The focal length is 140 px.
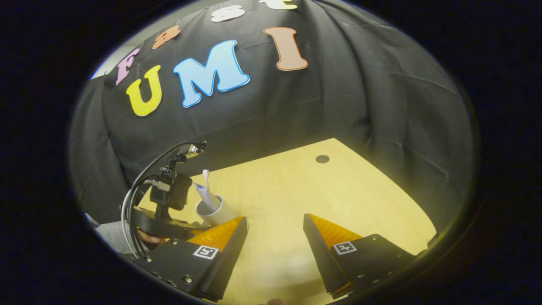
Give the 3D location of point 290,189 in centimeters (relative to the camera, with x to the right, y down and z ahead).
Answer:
(5.8, 11.5, 39.9)

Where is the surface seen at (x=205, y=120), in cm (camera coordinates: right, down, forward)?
(-31.5, -19.1, 57.3)

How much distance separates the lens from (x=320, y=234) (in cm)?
9.7

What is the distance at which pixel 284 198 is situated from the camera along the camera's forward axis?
370 mm

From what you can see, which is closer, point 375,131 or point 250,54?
point 250,54

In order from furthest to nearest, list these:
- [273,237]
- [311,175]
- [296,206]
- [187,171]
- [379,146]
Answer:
[187,171], [379,146], [311,175], [296,206], [273,237]

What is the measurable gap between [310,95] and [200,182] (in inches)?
26.69

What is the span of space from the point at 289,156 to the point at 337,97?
0.402m

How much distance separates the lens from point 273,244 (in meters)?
0.243

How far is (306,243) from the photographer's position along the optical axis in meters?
0.227

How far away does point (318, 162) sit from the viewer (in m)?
0.487

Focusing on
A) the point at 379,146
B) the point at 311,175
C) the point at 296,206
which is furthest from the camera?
the point at 379,146

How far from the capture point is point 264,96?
539mm

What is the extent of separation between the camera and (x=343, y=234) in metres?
0.090

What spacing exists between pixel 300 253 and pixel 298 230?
0.067m

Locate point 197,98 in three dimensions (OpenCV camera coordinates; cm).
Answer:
(-34.9, -31.0, 52.0)

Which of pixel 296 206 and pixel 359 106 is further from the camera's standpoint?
pixel 359 106

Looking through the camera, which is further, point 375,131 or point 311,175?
point 375,131

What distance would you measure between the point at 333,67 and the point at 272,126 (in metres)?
0.457

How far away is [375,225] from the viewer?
0.201m

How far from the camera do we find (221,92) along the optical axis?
1.699ft

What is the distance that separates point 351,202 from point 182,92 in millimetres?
841

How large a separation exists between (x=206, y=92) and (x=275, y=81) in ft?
1.045
